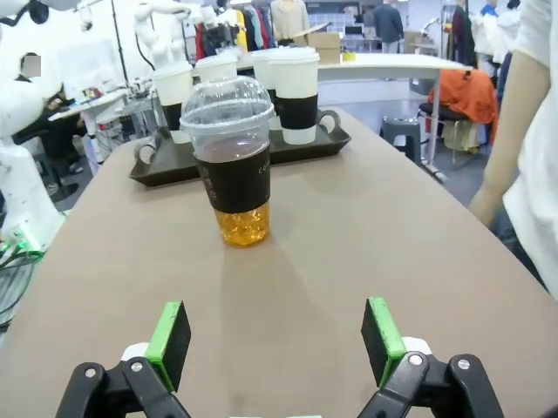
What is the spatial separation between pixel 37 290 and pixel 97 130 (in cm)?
230.9

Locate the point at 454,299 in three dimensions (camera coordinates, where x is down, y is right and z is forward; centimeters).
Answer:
(7.6, 16.1, 25.4)

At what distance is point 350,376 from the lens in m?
0.21

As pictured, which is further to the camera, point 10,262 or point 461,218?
point 10,262

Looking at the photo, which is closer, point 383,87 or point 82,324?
point 82,324

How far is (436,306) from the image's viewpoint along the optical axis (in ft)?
0.82

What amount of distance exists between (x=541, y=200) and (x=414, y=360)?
344 mm

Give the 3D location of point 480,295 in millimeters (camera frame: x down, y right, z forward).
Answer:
(74, 190, 250)

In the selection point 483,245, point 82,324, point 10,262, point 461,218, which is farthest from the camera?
point 10,262

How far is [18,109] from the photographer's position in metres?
0.49

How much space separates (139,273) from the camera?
12.95 inches

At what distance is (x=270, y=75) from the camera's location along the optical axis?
1.888ft

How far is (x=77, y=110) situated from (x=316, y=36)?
5.470 ft

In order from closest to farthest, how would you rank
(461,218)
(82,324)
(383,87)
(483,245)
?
(82,324) < (483,245) < (461,218) < (383,87)

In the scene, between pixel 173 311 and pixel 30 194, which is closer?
pixel 173 311

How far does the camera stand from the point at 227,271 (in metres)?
0.32

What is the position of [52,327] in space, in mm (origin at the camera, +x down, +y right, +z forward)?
(119, -243, 261)

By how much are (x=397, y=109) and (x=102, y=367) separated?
14.130 feet

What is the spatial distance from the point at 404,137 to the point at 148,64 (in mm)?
2190

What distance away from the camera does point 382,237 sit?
0.34 meters

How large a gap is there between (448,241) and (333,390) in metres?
0.21

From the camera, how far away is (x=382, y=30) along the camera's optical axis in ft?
16.23

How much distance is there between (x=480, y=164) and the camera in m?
2.35
